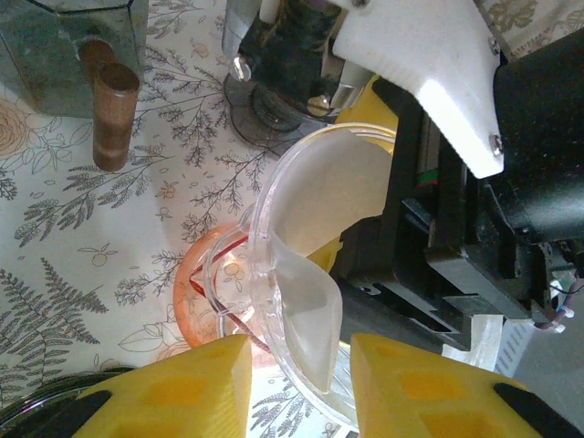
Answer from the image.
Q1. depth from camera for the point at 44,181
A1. Around 223 mm.

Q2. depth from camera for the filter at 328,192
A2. Around 137 mm.

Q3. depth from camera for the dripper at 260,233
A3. Around 107 mm.

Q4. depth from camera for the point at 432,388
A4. Around 71 mm.

